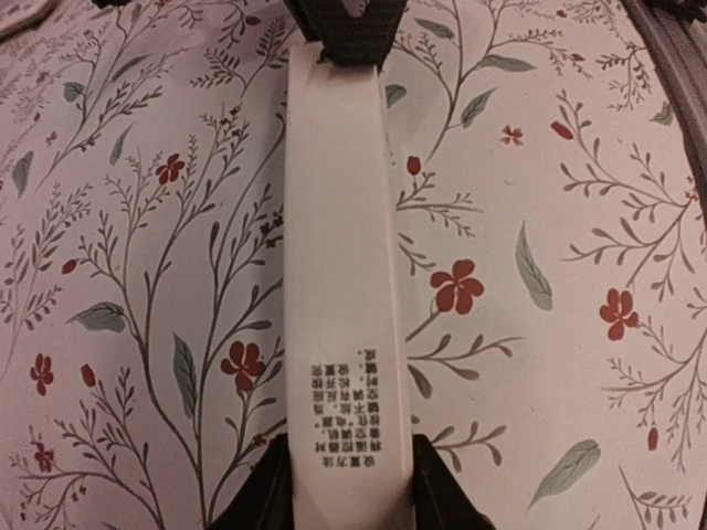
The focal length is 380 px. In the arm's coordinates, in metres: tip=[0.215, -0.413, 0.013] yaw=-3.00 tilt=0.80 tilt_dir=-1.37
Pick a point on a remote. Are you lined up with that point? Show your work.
Remote: at (337, 243)
Going straight down, the gripper lands at: (351, 450)
Error right in the image ~ -0.003 m
Error up in the image ~ 0.052 m
Image right, in the arm's axes = (cos(yaw), sin(yaw)) = (cos(-3.00), sin(-3.00)) = (-0.990, -0.141)
Image up, in the arm's axes = (-sin(yaw), cos(yaw)) = (0.141, -0.990)
Move = error right * image right + error up * image up = -0.003 * (-0.990, -0.141) + 0.052 * (0.141, -0.990) = (0.010, -0.051) m
Target = tip + move = (0.215, -0.413) + (0.010, -0.051) = (0.225, -0.464) m
Distance to move = sqrt(0.010**2 + (-0.051)**2) = 0.052 m
Lined up (within 0.02 m)? 0.052 >= 0.02, so no
